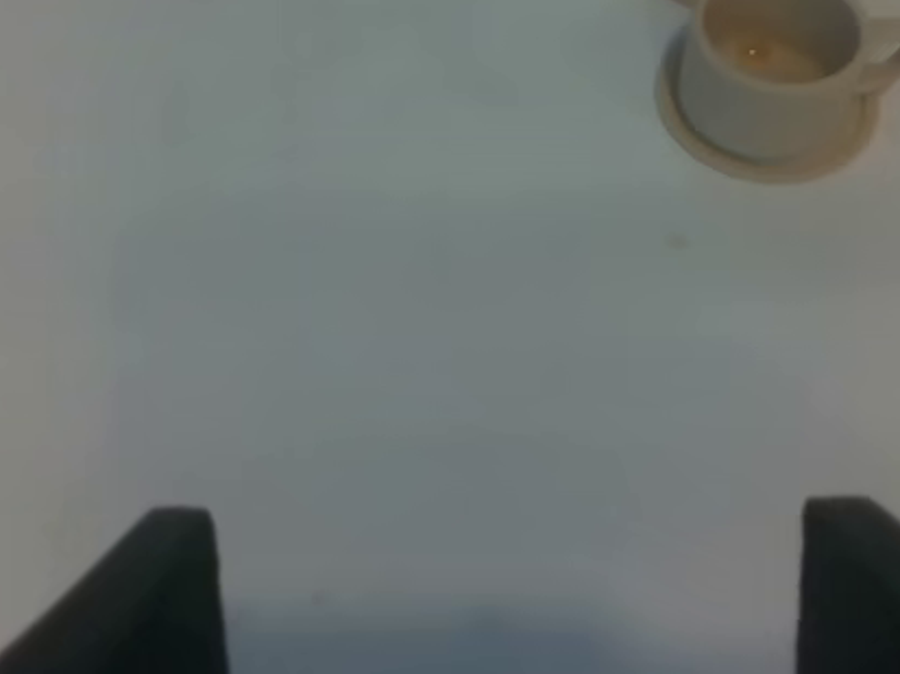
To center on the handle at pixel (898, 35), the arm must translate right.
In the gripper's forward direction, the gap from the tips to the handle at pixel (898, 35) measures 291 millimetres.
